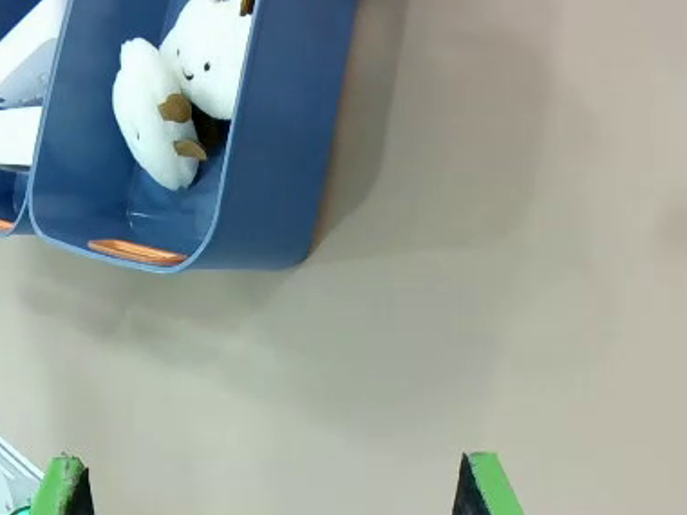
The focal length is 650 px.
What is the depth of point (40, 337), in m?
0.614
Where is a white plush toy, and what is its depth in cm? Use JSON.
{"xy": [150, 107], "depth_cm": 40.7}
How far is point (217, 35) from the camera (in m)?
0.392
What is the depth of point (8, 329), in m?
0.660
